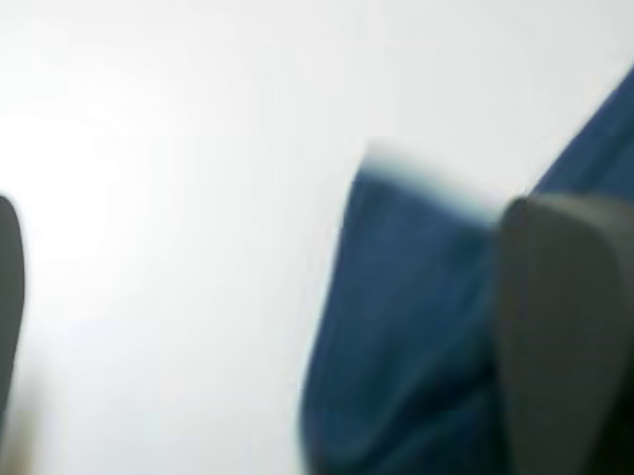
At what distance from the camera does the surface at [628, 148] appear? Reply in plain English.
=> Depth: 20.0 centimeters.
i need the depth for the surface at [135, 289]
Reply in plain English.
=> It's about 14.8 centimeters away.
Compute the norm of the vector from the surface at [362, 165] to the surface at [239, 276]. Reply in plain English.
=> Approximately 4.0 centimeters.
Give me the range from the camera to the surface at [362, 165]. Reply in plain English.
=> About 17.5 centimeters.
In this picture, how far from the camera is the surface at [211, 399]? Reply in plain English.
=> Looks like 14.2 centimeters.
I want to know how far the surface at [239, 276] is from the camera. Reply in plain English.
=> Looks like 15.5 centimeters.
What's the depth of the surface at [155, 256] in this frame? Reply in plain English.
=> Maybe 15.3 centimeters.
